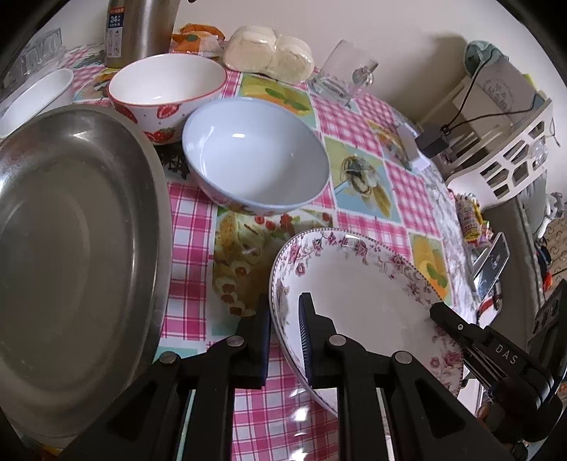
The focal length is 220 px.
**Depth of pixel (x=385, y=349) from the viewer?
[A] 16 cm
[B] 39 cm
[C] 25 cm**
A

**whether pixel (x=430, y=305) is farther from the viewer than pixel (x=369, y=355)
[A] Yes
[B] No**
A

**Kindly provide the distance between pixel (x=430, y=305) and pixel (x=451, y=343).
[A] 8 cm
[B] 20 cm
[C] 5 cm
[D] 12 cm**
C

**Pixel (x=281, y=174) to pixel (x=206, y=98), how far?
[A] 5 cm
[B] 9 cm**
B

